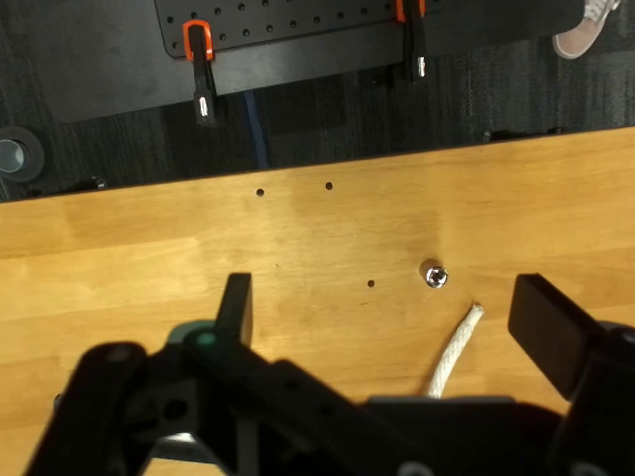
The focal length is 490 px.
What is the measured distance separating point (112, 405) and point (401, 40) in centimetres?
53.4

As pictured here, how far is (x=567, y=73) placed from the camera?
1.38m

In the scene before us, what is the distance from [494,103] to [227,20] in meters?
1.06

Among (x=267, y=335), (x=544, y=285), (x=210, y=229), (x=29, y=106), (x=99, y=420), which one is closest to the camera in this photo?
(x=99, y=420)

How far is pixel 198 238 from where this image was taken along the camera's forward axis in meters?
0.57

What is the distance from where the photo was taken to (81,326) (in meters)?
0.59

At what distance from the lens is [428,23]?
0.54 m

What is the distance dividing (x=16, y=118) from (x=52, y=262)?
96.0cm

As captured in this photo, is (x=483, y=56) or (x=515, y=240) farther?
(x=483, y=56)

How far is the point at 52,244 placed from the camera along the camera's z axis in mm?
567

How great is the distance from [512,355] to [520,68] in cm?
101.5

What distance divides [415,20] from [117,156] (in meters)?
1.07

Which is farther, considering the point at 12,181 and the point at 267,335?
the point at 12,181

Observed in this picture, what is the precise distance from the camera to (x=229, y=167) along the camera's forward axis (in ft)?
4.56

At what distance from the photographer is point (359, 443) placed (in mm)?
74

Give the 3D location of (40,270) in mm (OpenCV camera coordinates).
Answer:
(-337, 39, 574)

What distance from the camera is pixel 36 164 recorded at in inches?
51.18

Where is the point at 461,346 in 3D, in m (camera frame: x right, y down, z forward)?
(0.180, 0.136, 0.619)

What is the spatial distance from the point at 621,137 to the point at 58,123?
1.31m

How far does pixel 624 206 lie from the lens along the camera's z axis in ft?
1.93

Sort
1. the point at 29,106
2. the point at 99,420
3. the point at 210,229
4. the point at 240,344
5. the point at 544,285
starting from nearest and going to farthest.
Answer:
1. the point at 99,420
2. the point at 240,344
3. the point at 544,285
4. the point at 210,229
5. the point at 29,106

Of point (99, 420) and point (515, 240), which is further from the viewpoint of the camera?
point (515, 240)

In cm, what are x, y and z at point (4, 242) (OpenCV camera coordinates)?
(-37.5, 0.6, 56.3)
